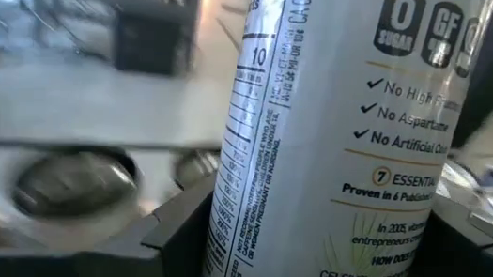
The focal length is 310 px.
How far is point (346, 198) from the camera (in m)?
0.062
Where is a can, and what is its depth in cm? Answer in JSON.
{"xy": [362, 35], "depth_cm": 5.9}
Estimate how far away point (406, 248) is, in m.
0.068
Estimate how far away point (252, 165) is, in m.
0.067
